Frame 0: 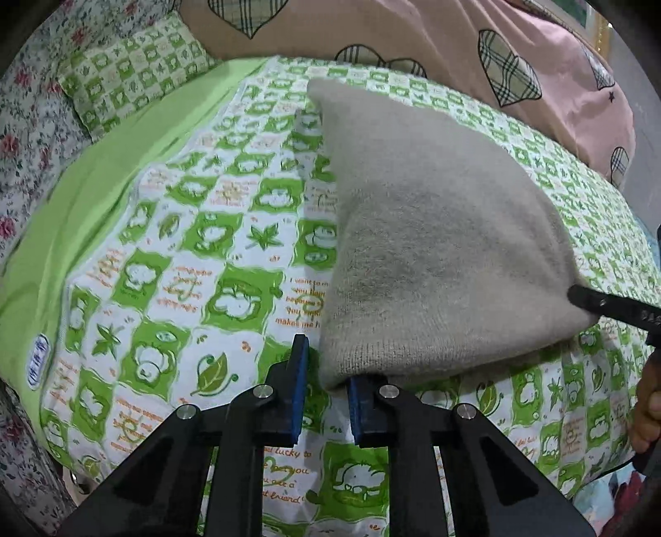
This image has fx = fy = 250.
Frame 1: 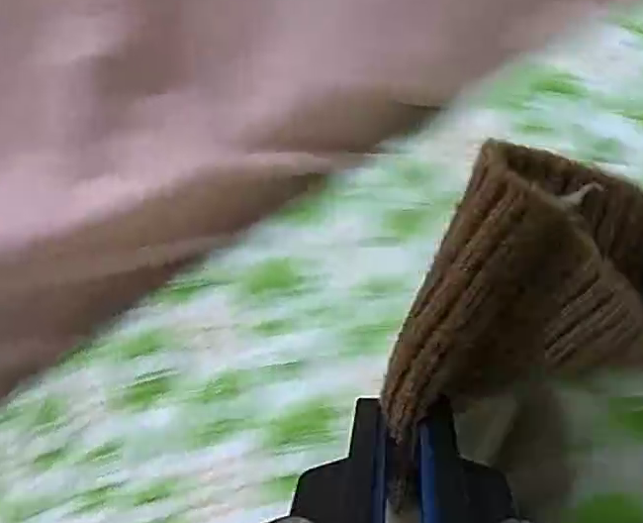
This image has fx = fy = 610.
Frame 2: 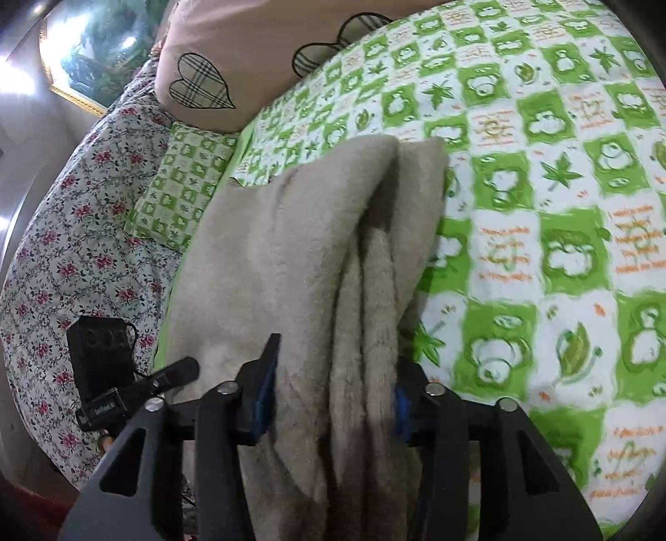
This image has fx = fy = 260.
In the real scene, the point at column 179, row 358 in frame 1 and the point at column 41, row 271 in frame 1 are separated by 100 millimeters, point to point.
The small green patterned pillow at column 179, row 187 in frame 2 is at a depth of 547 millimeters.
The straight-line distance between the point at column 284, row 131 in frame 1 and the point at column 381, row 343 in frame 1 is 130 millimeters.
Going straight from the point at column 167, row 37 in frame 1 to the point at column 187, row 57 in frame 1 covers 16 millimeters.
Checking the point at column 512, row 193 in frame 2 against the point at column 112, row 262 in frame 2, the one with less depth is the point at column 512, row 193 in frame 2.
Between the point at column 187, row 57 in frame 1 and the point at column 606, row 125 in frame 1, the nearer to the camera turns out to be the point at column 606, row 125 in frame 1.
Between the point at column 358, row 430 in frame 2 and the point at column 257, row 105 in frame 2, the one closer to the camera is the point at column 358, row 430 in frame 2.
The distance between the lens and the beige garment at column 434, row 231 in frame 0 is 117 millimeters.
